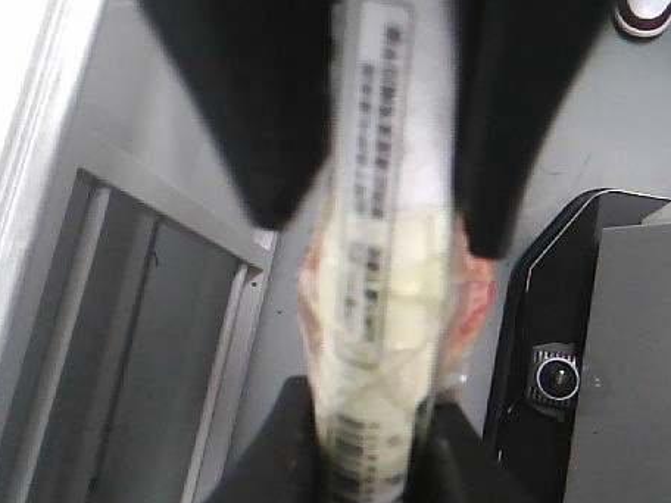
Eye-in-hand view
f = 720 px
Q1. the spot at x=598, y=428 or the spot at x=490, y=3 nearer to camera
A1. spot at x=490, y=3

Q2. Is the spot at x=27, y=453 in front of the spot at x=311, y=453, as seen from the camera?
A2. No

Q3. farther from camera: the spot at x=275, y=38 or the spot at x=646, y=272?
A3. spot at x=646, y=272

